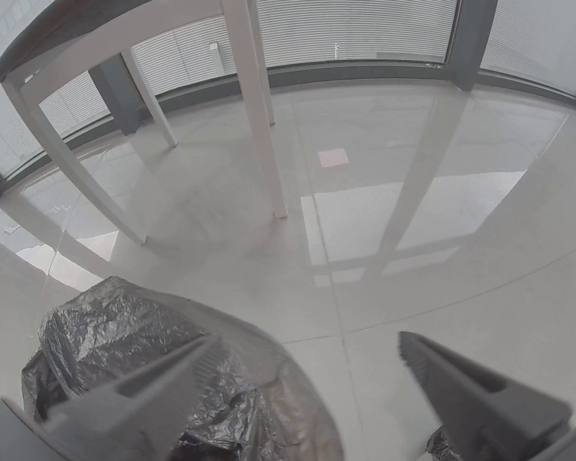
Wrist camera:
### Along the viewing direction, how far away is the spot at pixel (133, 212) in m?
Roughly 0.525 m.

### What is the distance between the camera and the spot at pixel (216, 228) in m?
Roughly 0.457 m.

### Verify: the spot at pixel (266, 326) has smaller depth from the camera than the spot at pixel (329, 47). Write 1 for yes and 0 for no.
1

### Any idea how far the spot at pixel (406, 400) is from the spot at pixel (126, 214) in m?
Roughly 0.603 m.

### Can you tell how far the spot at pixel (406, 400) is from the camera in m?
Roughly 0.246 m.

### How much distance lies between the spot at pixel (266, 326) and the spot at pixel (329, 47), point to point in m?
Roughly 1.004 m.

